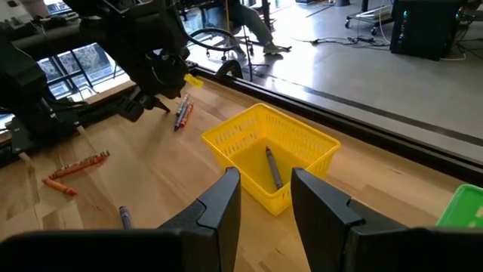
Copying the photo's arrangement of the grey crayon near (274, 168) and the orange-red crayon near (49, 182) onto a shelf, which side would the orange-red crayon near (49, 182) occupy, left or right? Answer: left
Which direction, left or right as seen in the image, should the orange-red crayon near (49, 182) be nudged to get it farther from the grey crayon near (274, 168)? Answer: left
